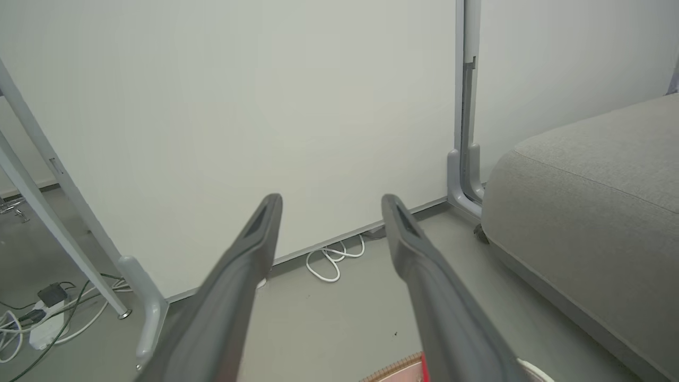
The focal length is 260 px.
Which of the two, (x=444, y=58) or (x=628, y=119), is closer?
(x=628, y=119)

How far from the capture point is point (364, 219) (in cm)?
81.1

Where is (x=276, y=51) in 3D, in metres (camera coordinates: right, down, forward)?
(-0.137, -0.283, 0.553)

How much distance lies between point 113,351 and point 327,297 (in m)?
0.60

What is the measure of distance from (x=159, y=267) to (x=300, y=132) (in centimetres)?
50.4

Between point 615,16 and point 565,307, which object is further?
point 615,16

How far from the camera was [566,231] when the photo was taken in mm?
429

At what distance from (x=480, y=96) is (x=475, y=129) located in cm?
10.2

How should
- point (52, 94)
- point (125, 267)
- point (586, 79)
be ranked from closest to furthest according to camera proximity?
point (52, 94), point (125, 267), point (586, 79)

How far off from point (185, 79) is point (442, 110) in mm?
648

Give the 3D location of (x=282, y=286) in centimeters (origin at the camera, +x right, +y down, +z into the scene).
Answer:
(-17.0, 30.6, 76.3)

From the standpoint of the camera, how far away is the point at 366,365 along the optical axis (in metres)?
0.53

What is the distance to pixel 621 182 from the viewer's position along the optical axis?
14.45 inches

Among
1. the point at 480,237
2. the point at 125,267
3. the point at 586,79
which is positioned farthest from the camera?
the point at 586,79

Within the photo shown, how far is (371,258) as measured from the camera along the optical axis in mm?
800

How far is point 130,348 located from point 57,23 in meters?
0.77

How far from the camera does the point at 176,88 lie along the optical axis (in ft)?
1.71

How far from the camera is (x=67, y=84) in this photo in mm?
459

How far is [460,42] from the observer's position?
68.1 centimetres

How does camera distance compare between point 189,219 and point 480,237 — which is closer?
point 189,219

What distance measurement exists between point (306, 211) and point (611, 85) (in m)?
1.22

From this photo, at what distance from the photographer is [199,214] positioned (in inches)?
25.11

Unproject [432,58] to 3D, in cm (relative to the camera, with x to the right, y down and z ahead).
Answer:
(24.2, -32.7, 67.3)
